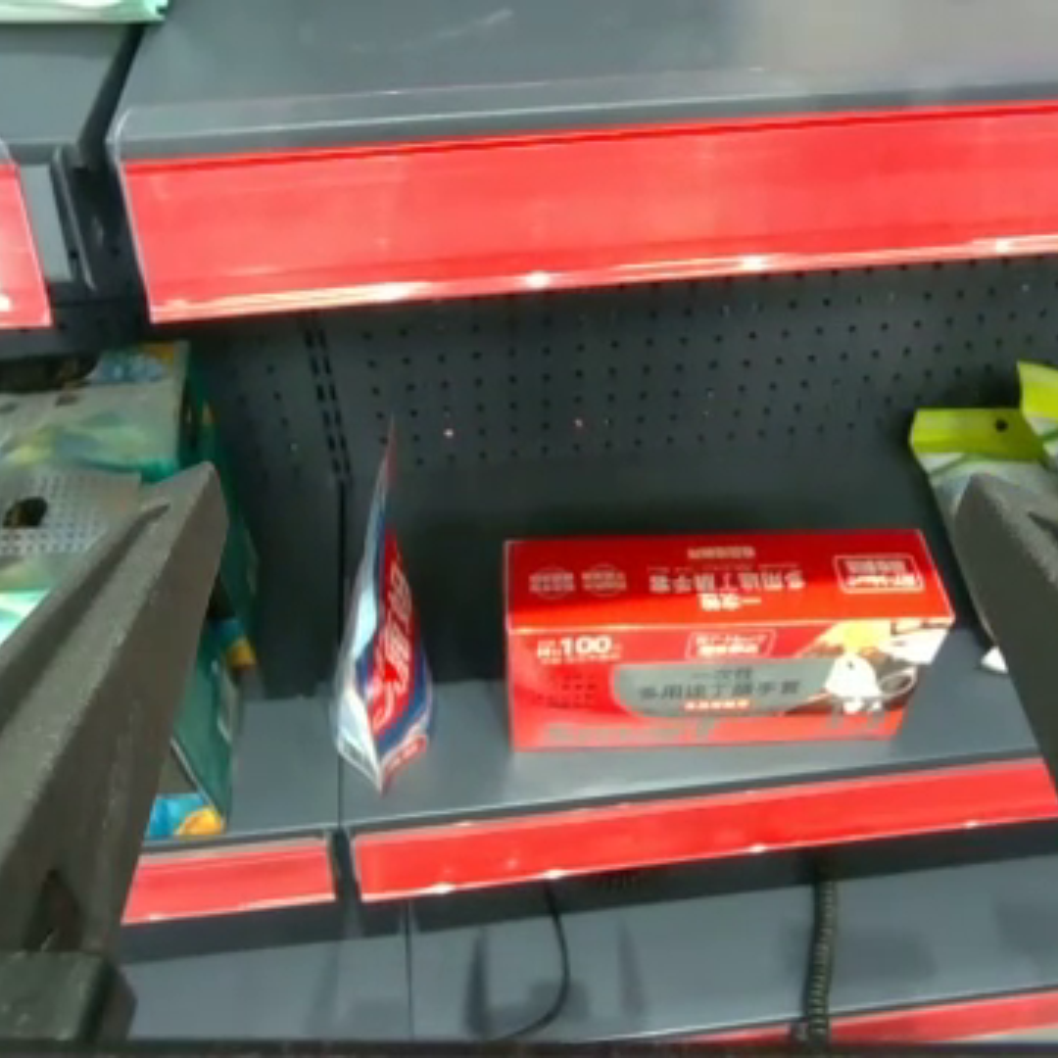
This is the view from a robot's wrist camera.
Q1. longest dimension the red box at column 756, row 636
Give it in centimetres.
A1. It's 23.3 cm long.

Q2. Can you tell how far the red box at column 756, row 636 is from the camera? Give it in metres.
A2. It's roughly 0.514 m from the lens.

